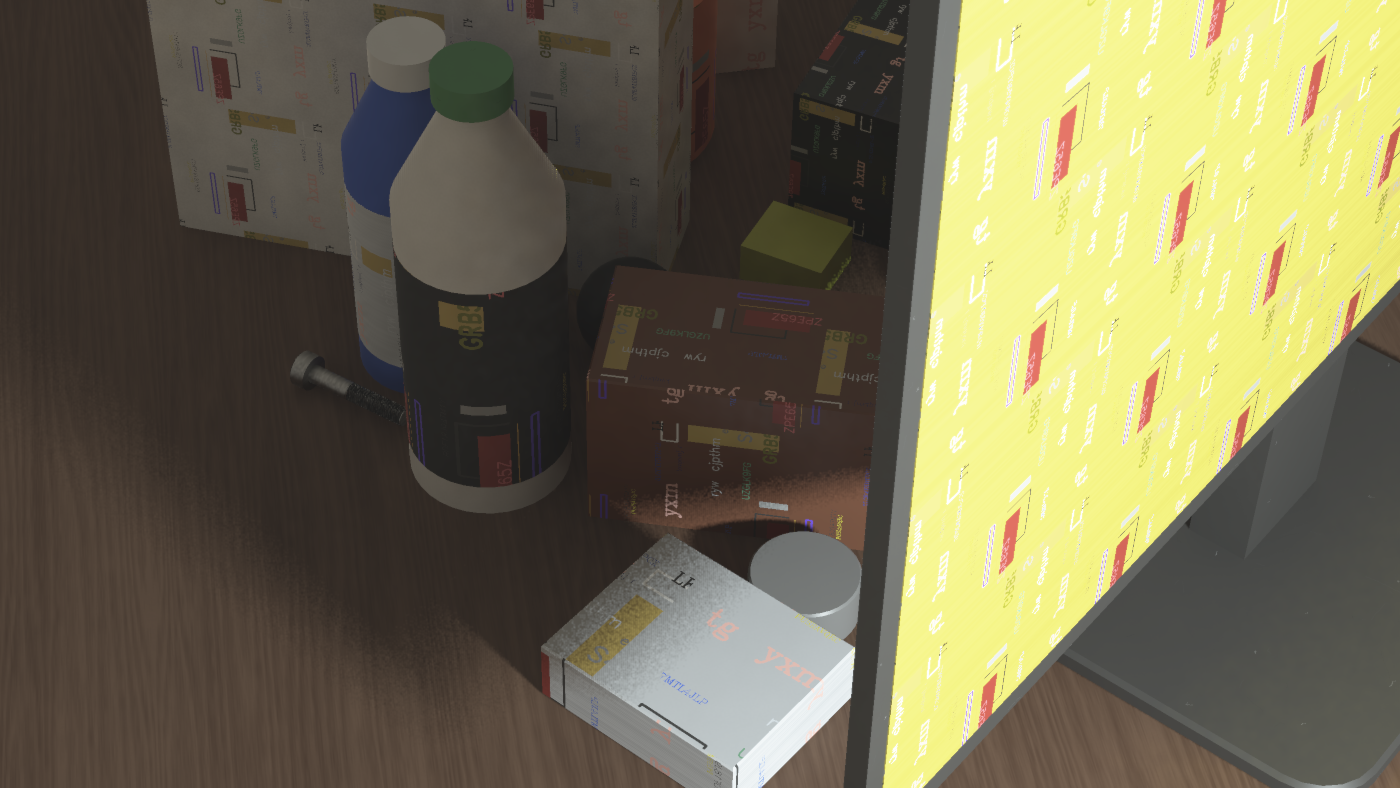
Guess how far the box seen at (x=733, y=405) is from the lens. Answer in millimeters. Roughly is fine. around 1076 millimeters
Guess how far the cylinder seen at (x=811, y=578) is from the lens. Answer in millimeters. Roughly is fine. around 1084 millimeters
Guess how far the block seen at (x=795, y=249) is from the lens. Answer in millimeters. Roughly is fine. around 1218 millimeters
